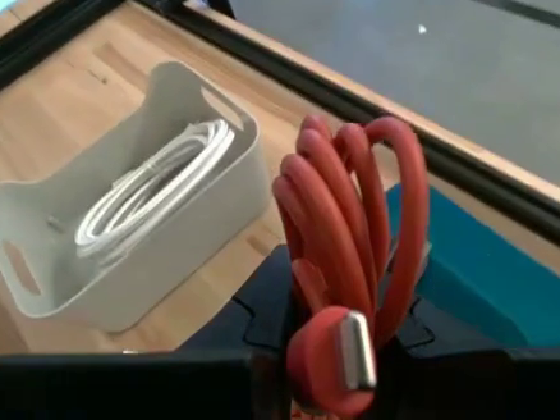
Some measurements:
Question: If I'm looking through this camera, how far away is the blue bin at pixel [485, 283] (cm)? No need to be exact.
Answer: 27 centimeters

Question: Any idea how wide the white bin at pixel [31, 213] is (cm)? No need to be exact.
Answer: 19 centimeters

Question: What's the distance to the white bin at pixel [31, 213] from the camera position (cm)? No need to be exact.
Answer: 34 centimeters

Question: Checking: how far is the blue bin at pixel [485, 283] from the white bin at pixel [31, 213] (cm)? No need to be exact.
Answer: 35 centimeters

